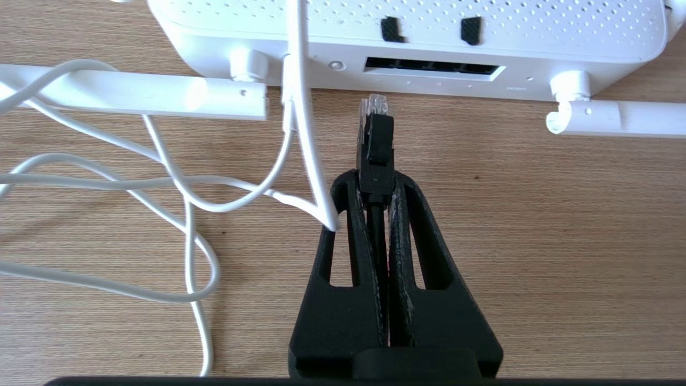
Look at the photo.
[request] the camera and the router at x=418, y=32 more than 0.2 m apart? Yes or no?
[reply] no
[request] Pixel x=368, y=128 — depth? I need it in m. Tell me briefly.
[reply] 0.12 m, roughly.
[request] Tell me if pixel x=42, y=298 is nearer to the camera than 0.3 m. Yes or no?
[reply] yes
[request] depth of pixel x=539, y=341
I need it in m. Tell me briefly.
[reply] Depth: 0.15 m.
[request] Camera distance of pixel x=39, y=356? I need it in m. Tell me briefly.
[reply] Pixel x=39, y=356 sits about 0.13 m away.
